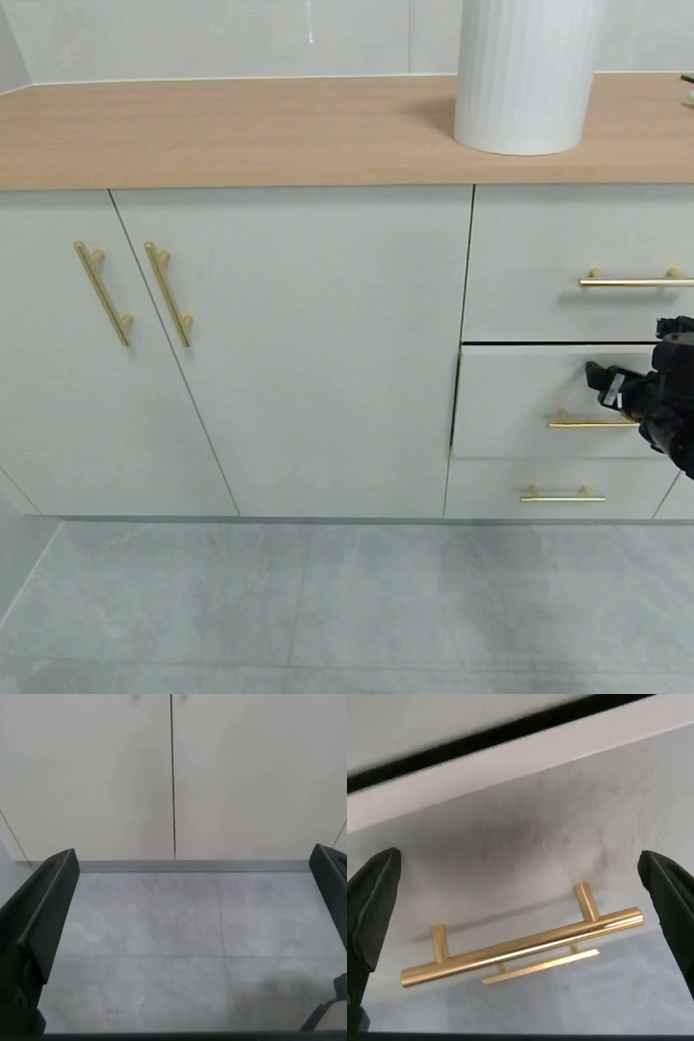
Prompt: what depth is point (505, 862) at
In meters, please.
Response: roughly 0.188 m

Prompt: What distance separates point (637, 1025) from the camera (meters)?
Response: roughly 0.572 m

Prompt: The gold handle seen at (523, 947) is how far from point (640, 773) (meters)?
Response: roughly 0.123 m

